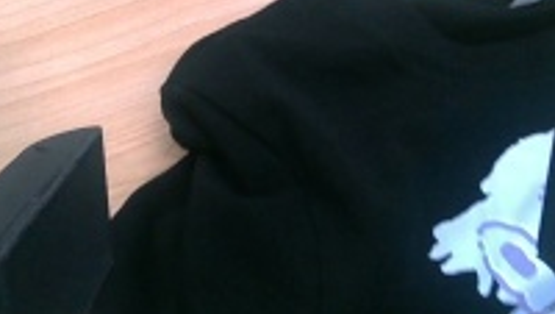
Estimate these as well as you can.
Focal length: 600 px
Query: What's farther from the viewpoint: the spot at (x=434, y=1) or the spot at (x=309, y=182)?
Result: the spot at (x=434, y=1)
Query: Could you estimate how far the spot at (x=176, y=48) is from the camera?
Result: 10.6 inches
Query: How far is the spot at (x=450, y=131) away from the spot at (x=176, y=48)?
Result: 4.9 inches
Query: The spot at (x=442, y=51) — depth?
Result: 10.1 inches
